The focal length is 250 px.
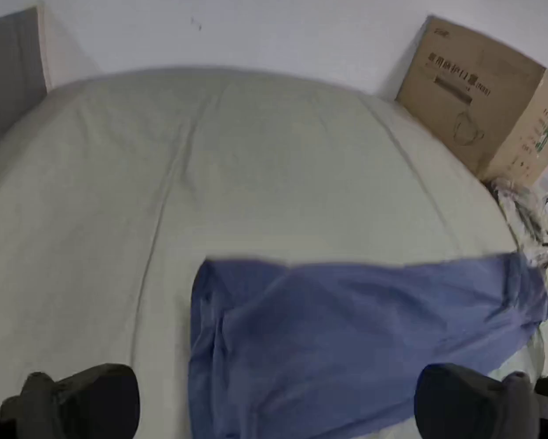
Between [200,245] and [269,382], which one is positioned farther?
[200,245]

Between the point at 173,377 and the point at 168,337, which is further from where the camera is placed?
the point at 168,337

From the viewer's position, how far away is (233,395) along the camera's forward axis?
0.533 ft

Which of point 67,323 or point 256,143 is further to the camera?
point 256,143

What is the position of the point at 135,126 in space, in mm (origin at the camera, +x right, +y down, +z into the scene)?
(-269, -188, 425)

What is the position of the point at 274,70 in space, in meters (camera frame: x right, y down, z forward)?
(0.002, -0.595, 0.893)

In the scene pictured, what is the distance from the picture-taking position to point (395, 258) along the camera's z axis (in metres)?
0.31

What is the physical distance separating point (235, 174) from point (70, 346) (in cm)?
30.0

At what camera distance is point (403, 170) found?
508 millimetres

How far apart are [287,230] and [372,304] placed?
0.13 m

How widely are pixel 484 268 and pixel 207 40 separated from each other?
1042mm

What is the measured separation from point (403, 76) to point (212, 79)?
0.90 meters

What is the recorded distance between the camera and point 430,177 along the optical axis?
0.53 metres

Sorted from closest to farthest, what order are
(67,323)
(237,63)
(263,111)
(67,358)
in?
1. (67,358)
2. (67,323)
3. (263,111)
4. (237,63)

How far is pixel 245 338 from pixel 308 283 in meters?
0.09

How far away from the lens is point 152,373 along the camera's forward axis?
0.16 m

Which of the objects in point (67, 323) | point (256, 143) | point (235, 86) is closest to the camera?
point (67, 323)

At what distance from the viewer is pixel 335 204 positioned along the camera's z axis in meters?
0.36

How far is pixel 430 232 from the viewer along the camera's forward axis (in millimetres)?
371

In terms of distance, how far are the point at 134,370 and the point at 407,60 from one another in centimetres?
138.8

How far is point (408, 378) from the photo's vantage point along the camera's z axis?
192mm

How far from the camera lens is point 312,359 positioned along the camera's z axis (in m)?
0.20

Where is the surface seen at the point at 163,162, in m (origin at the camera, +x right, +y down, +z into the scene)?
(-0.167, -0.089, 0.354)
